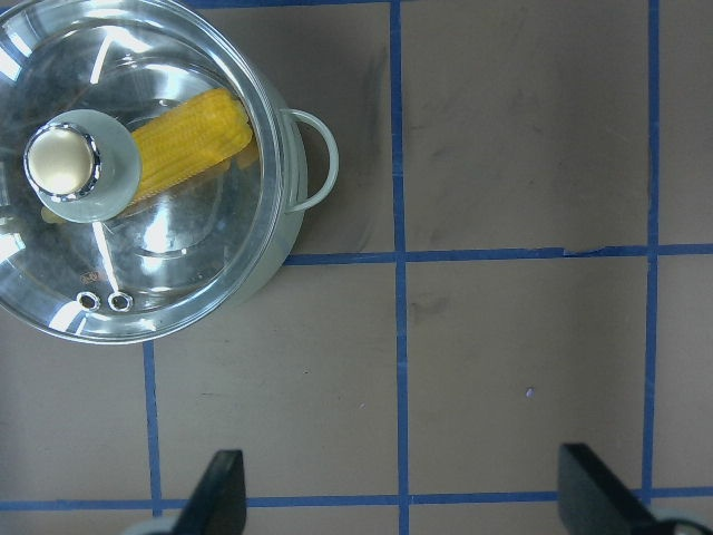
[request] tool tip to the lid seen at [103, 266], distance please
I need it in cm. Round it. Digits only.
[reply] 32
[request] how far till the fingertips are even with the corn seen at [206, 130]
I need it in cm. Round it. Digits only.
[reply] 24
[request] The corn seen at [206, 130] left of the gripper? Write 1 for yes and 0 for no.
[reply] 1
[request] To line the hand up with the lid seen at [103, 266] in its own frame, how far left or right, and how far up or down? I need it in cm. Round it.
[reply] 21 to the left, then 4 up
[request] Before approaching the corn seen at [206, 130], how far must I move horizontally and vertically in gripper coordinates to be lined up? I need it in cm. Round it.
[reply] 13 to the left, then 14 up
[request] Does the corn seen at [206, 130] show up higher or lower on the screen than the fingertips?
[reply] higher
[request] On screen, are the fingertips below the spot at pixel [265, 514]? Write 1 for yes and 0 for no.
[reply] 0
